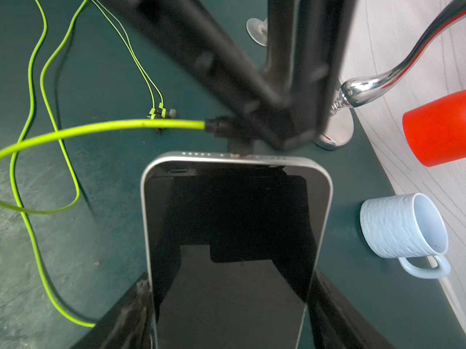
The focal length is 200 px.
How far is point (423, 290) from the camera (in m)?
0.412
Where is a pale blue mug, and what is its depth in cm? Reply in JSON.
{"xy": [404, 230], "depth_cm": 32.1}
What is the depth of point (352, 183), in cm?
42.6
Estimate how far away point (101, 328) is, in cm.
6.5
